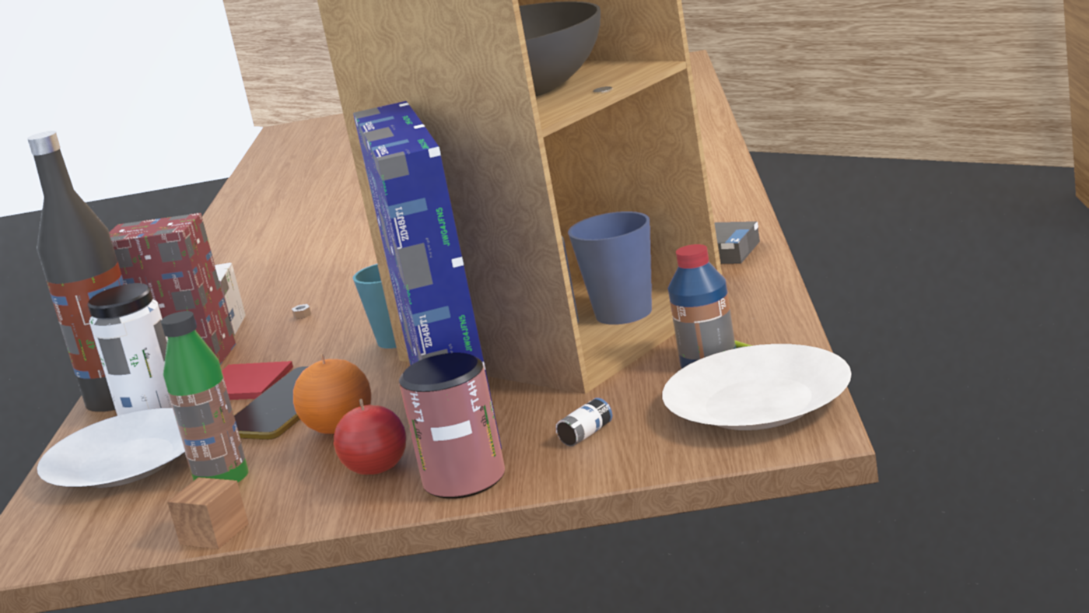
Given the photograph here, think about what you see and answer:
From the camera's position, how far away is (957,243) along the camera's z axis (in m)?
4.238

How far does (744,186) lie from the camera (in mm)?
2076

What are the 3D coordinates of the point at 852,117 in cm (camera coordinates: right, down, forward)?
(97.0, -59.3, 505.9)

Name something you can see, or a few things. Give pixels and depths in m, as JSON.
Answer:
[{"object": "plate", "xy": [757, 386], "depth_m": 1.492}]

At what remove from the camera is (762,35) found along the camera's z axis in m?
5.160

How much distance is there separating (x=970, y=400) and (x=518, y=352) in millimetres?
2017

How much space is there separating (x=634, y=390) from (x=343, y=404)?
0.279 m

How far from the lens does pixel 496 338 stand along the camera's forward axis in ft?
5.275

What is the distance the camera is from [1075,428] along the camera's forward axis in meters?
3.187

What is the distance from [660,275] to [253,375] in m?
0.455

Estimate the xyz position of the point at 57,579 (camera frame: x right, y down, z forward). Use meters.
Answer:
(-0.421, 0.236, 1.391)

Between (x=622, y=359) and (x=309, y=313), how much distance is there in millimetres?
475

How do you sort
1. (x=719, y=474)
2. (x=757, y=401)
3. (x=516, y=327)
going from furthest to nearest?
(x=516, y=327) → (x=757, y=401) → (x=719, y=474)

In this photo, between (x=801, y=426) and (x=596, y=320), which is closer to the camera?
(x=801, y=426)

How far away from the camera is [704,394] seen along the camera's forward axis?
1490mm

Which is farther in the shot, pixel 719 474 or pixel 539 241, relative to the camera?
pixel 539 241

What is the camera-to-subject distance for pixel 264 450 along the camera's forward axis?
61.67 inches

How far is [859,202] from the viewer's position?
184.44 inches
